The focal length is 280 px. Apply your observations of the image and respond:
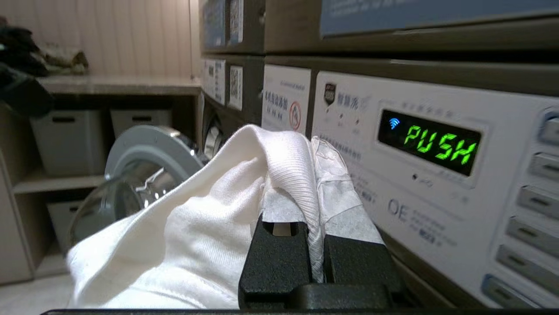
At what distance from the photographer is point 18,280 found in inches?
48.96

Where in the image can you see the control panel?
(430, 142)

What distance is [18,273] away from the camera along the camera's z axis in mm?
1227

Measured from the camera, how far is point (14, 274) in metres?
1.234

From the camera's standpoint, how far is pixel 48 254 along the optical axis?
1362mm

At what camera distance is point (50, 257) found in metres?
1.347
